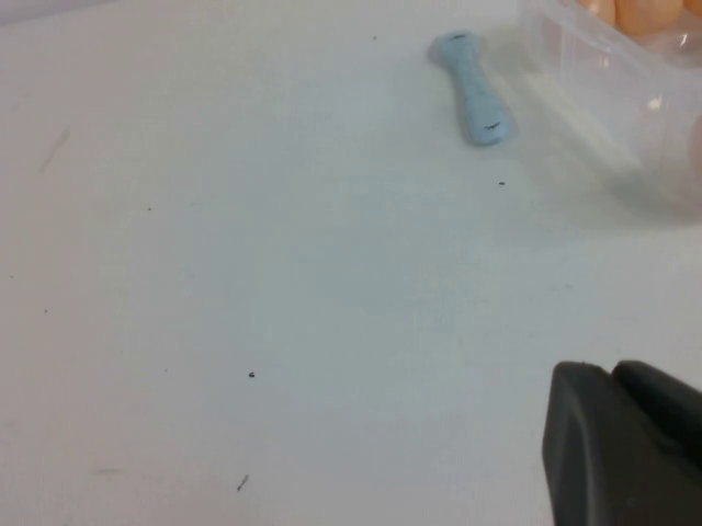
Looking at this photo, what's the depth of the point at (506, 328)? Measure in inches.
11.3 in or so.
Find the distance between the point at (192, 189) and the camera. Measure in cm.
41.4 cm from the camera.
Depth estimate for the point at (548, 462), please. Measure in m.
0.116 m, roughly.
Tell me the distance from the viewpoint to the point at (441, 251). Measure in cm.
Roughly 33.3 cm.
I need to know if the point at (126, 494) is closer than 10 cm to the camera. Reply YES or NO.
NO
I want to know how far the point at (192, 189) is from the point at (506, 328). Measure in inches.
I get 8.7 in.
